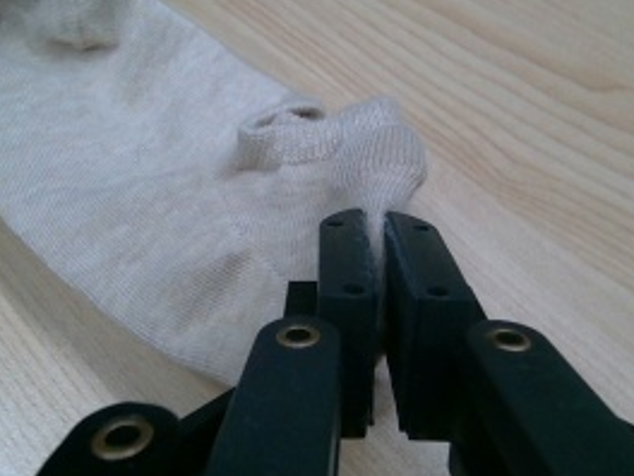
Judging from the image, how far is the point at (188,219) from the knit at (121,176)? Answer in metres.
0.029 m
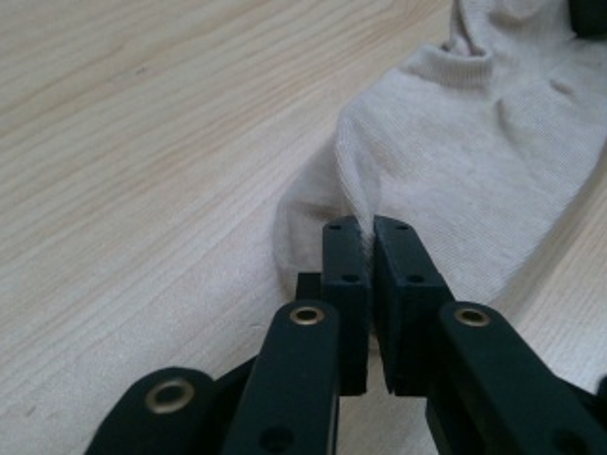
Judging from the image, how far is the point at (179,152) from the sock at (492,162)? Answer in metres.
0.126 m
